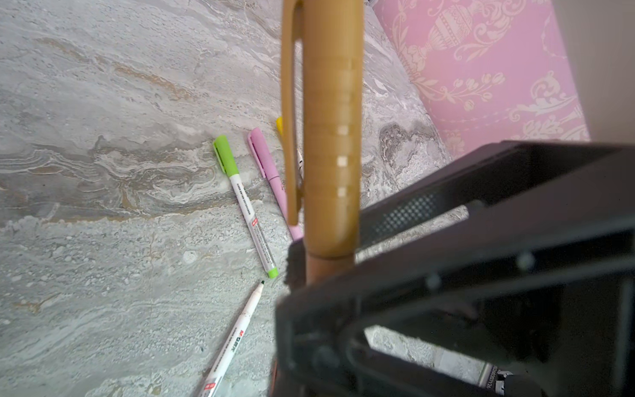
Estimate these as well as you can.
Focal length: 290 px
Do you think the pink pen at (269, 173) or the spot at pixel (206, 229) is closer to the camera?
the spot at pixel (206, 229)

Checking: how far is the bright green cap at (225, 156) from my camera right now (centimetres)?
28.9 cm

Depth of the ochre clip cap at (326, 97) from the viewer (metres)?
0.057 m

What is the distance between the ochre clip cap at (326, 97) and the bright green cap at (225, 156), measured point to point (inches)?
9.9 in

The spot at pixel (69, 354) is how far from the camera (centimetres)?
19.5 cm

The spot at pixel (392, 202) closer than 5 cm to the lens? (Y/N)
N

